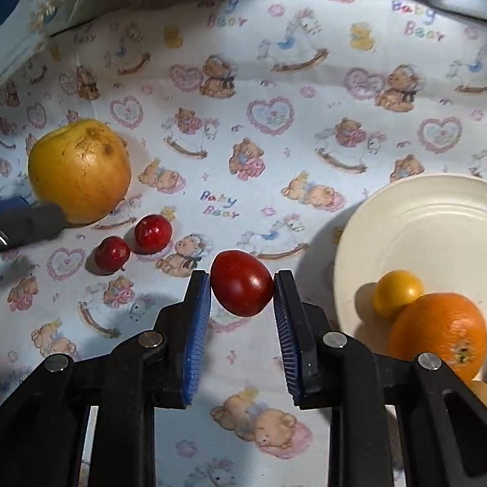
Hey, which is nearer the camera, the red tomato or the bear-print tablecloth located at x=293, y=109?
The red tomato.

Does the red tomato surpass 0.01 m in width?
Yes.

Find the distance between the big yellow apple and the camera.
0.206 m.

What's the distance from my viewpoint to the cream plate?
0.190 m.

